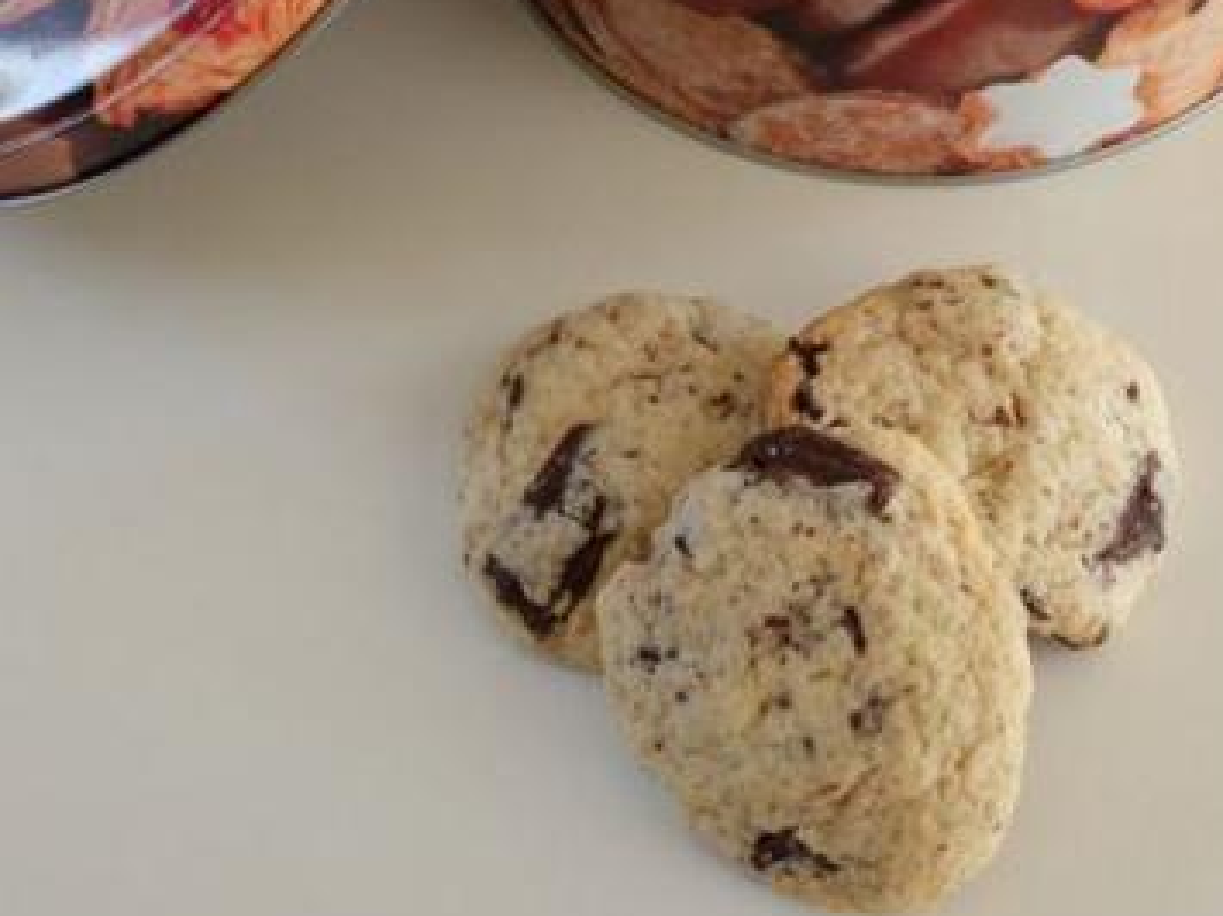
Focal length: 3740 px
<question>Teleop here, how wide is the stack of cookie at pixel 825,552 so I can set the jaws? Measure in centimeters. Round it.</question>
<answer>9 cm</answer>
<question>From this vantage point, how far off is the cookie at pixel 828,669? Measure in centimeters. Round it.</question>
<answer>50 cm</answer>
<question>What width must the gripper clear to close on the cookie at pixel 828,669? Measure in centimeters. Round it.</question>
<answer>5 cm</answer>
